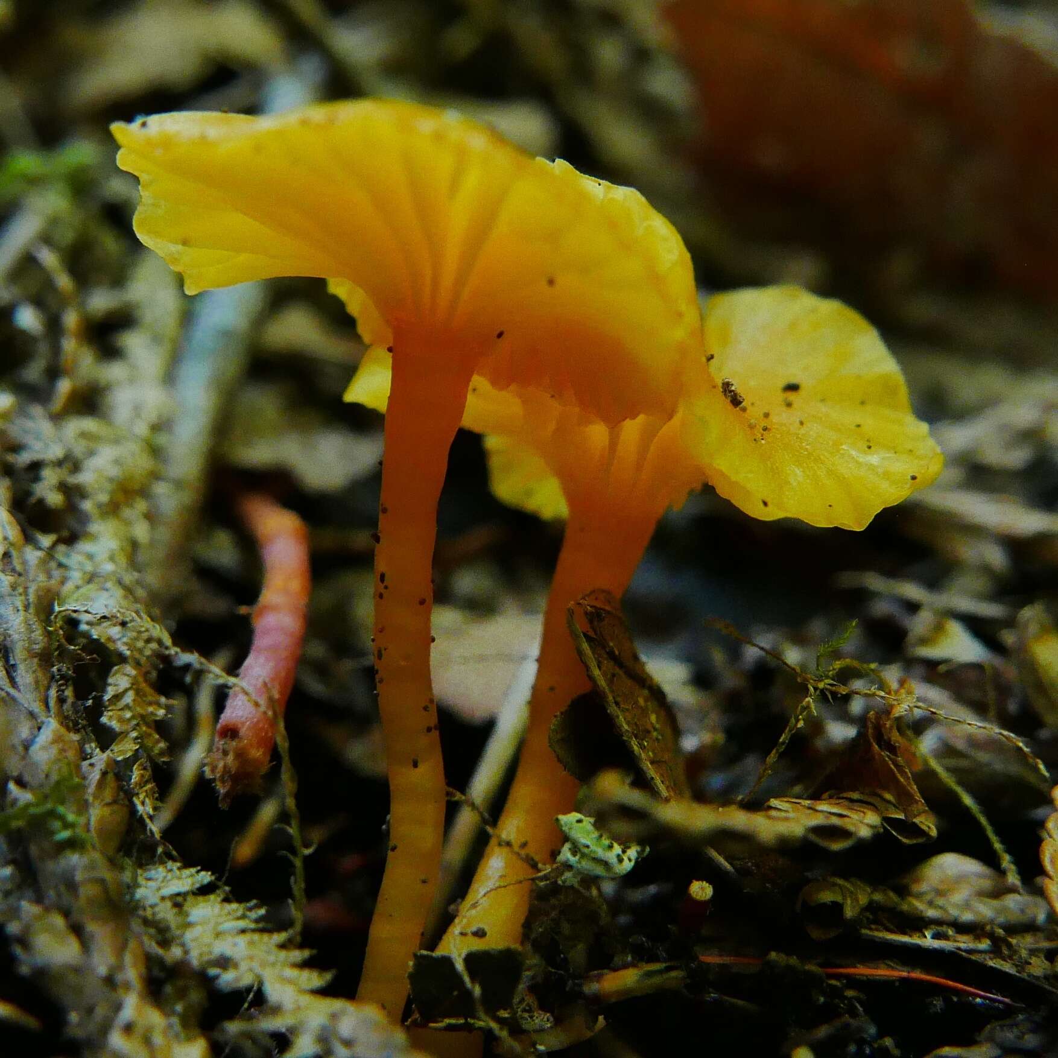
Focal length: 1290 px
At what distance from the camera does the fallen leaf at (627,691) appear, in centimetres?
6 centimetres from the camera.
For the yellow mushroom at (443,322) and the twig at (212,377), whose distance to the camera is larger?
The twig sits farther back.
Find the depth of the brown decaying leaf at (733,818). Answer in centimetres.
Its depth is about 5 centimetres.
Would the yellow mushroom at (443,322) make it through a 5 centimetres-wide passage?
yes
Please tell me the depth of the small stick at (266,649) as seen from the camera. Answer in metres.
Roughly 0.06 metres from the viewpoint.
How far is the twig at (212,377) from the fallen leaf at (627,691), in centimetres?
4 centimetres
